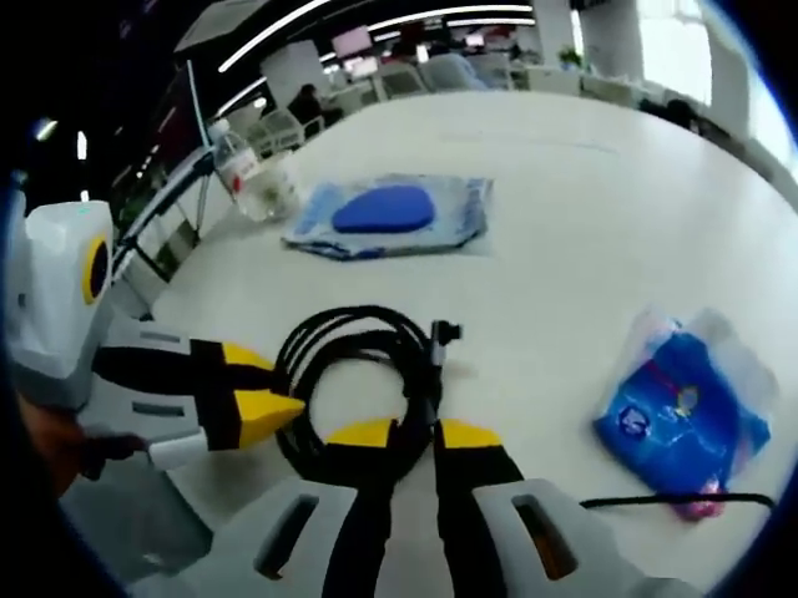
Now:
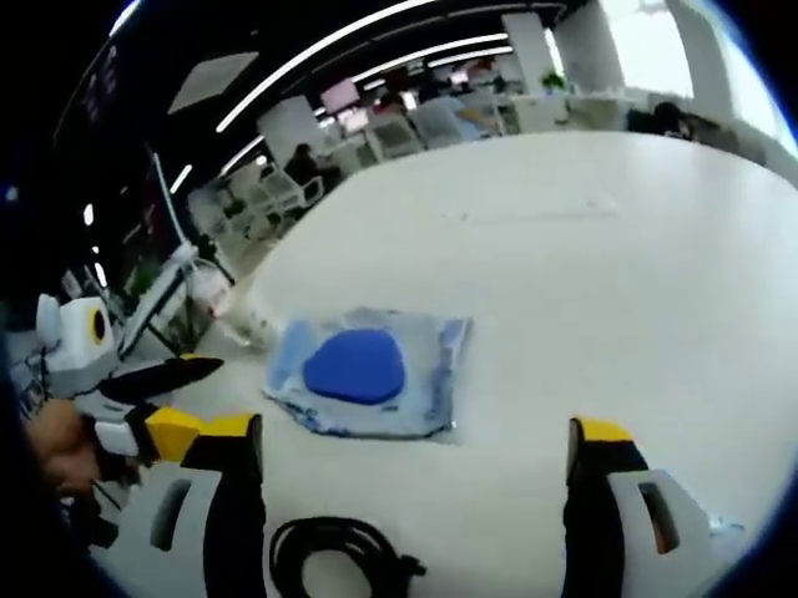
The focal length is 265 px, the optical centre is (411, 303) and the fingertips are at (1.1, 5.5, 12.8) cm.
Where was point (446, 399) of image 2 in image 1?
[478, 214]
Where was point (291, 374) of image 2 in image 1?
[318, 222]
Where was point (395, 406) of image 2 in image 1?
[426, 229]
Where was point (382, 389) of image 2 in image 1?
[414, 218]
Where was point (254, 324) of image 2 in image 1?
[283, 188]
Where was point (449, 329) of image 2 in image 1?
[475, 183]
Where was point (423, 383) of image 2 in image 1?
[453, 213]
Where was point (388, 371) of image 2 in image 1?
[419, 208]
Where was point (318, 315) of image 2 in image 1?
[348, 181]
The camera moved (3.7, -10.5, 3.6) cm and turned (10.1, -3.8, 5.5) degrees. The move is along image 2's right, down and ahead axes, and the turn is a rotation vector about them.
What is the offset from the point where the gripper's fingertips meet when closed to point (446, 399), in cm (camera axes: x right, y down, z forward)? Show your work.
In image 1: (478, 214)
Lens distortion: too large to triangulate
Depth by eye: about 16.7 cm
Right of the camera: about 2.3 cm
Down from the camera: about 6.4 cm
From the fingertips = (right, down, depth) - fingertips = (2.3, 6.4, 16.7) - (1.1, 5.5, 12.8) = (1.2, 0.9, 3.9) cm
Between the fingers? no
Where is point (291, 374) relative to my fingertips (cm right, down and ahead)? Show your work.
In image 1: (318, 222)
Lens distortion: too large to triangulate
Depth by eye: about 25.5 cm
Right of the camera: about -12.9 cm
Down from the camera: about 7.6 cm
From the fingertips = (right, down, depth) - fingertips = (-12.9, 7.6, 25.5) - (1.1, 5.5, 12.8) = (-14.0, 2.1, 12.7) cm
Between the fingers? no
